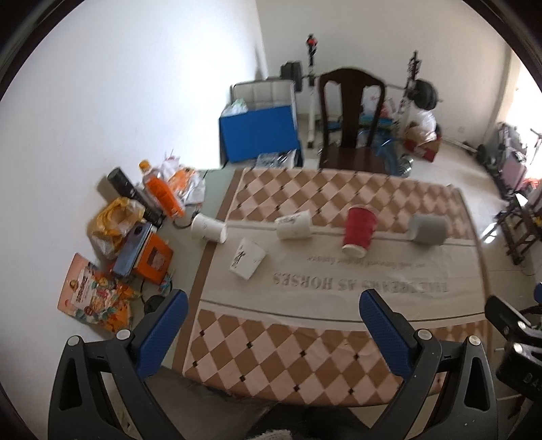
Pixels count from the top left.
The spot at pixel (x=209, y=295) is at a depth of 50 centimeters.
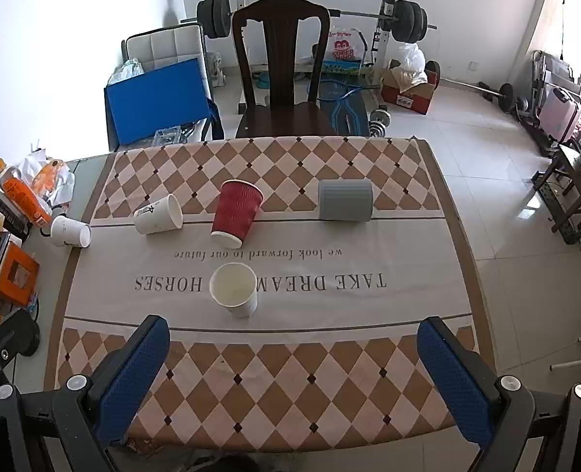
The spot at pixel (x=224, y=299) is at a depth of 47 centimeters.
